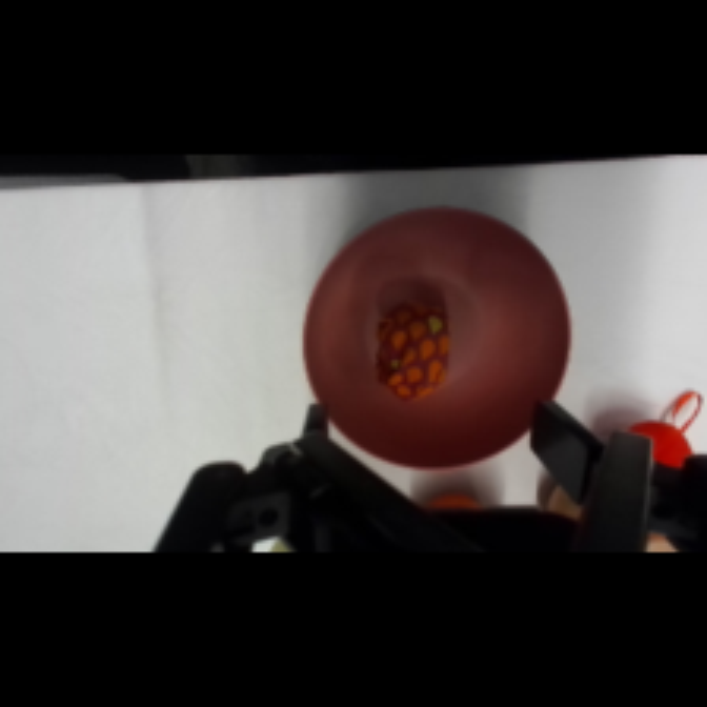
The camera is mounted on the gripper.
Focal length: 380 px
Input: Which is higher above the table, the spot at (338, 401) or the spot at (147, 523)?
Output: spot at (338, 401)
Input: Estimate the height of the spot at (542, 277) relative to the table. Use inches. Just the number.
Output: 2.0
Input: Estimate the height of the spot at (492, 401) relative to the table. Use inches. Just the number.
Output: 1.0
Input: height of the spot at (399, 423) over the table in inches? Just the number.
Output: 1.1
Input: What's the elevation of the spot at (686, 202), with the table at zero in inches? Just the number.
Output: 0.0
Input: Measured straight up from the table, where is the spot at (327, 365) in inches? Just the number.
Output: 1.5
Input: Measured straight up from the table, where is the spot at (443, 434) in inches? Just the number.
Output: 1.3
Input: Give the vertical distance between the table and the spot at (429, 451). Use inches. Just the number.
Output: 1.9
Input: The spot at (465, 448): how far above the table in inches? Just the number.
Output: 1.9
